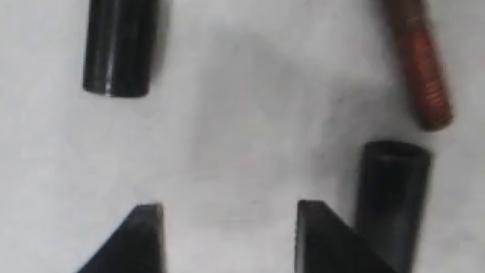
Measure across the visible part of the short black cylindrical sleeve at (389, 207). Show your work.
Real size ≈ 1.8 cm
Opposite edges: (357, 203), (422, 212)
Size in the image = √((422 - 357)² + (212 - 203)²) = 66 px
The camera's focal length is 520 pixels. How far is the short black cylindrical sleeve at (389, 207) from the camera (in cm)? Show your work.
Depth = focal length × real size / size in the image = 520 × 1.8 / 66 = 14.2 cm
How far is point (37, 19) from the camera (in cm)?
15.6
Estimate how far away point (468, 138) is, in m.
0.158
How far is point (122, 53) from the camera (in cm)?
14.2
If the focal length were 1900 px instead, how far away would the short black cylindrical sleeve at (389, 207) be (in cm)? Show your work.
Depth = focal length × real size / size in the image = 1900 × 1.8 / 66 = 51.8 cm
